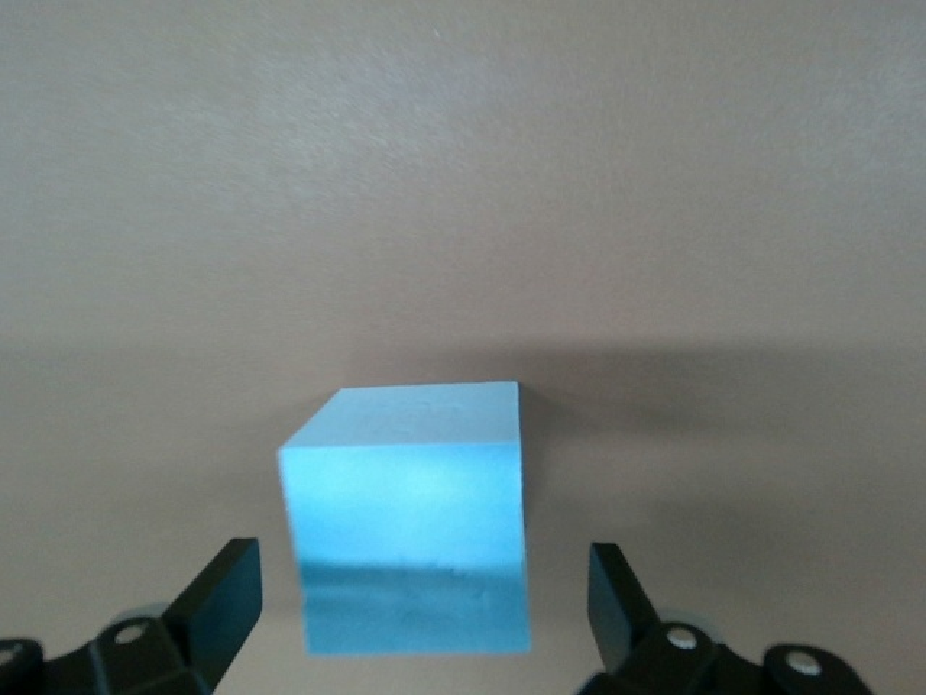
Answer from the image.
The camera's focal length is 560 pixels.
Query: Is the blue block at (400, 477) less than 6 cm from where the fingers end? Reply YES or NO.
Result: YES.
